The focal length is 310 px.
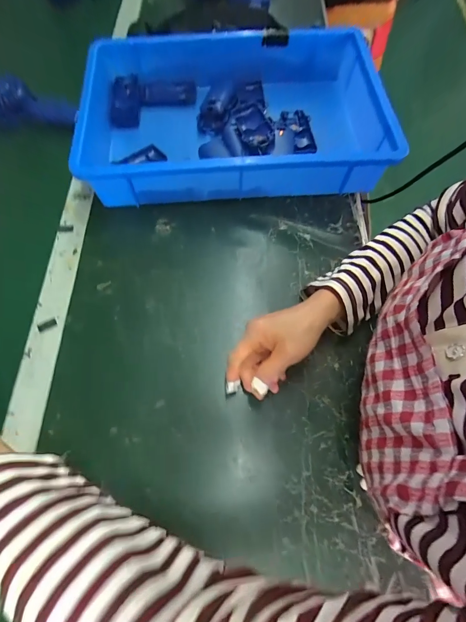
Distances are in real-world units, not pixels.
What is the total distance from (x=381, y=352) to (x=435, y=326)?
48 mm

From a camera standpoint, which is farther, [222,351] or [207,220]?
[207,220]

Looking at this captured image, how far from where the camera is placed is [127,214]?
46.9 centimetres

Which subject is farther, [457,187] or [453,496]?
[457,187]

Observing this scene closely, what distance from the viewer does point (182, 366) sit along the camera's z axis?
1.269 ft

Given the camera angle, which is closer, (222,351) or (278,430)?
(278,430)

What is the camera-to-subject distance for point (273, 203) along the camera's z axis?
473 mm

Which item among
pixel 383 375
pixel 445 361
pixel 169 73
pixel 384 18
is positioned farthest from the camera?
pixel 384 18

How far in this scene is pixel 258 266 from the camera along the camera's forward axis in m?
0.44

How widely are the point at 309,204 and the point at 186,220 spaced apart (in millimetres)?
190

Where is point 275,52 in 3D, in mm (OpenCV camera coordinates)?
(75, -456, 554)

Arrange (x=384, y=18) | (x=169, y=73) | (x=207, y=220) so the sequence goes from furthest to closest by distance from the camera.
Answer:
(x=384, y=18)
(x=169, y=73)
(x=207, y=220)

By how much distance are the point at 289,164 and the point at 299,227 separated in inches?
3.43

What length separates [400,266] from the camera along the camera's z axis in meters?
0.36

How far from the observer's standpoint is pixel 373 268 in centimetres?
35.2

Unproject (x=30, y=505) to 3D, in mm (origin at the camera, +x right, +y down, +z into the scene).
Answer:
(-135, 129, 209)

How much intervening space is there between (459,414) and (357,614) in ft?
0.40

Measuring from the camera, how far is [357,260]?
0.37m

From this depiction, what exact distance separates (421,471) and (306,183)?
377 millimetres

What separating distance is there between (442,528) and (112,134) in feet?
2.10

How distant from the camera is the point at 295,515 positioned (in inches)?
12.40

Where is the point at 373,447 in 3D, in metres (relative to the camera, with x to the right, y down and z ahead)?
(0.115, 0.112, 0.257)

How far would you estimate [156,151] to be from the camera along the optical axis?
0.49 metres
